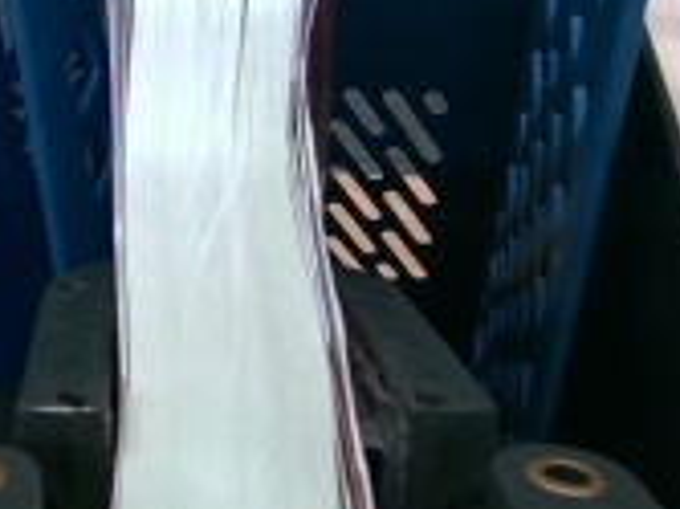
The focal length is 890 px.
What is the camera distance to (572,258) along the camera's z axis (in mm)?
141

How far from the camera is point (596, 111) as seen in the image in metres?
0.132

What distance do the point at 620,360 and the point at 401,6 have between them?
0.387ft

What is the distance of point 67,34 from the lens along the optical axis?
140mm

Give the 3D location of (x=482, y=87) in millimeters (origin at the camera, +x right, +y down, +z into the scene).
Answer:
(36, -44, 248)

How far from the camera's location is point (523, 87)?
0.233 meters

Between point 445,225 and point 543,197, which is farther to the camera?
point 445,225

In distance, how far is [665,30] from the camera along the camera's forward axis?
15.3 centimetres

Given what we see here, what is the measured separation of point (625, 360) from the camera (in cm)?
14.3

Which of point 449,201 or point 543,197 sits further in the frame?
point 449,201

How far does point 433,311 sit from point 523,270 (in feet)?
0.437

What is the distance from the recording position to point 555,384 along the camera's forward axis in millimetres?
149

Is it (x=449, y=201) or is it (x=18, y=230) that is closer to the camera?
(x=18, y=230)

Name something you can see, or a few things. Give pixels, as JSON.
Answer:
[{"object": "thin book", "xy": [225, 111]}]

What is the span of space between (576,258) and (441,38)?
113 mm

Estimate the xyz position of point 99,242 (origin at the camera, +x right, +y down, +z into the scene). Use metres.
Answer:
(-0.046, -0.002, 0.164)

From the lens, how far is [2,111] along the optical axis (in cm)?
16.8

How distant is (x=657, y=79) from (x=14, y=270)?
0.434 ft
